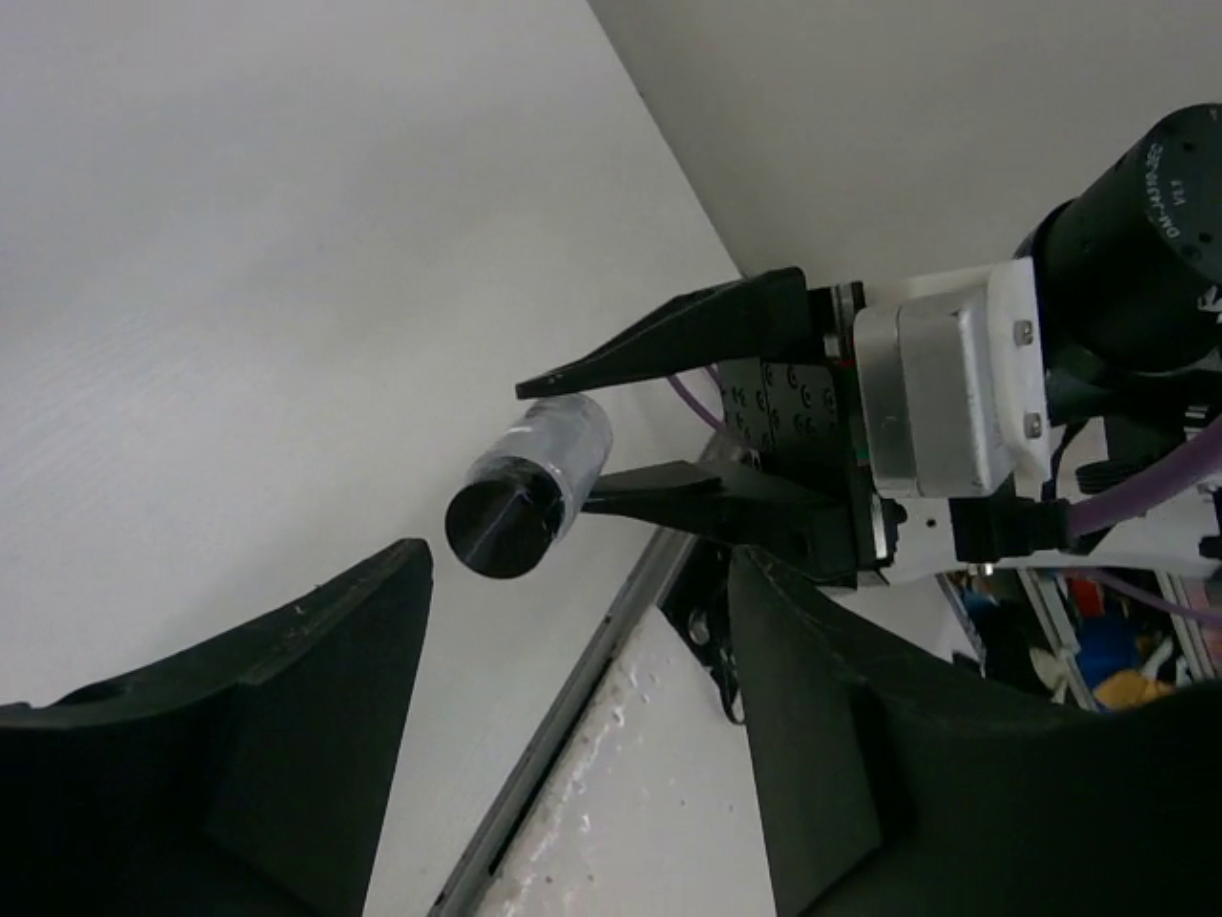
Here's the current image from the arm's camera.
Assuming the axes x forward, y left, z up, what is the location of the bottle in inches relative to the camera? 8.2, 0.8, -0.2
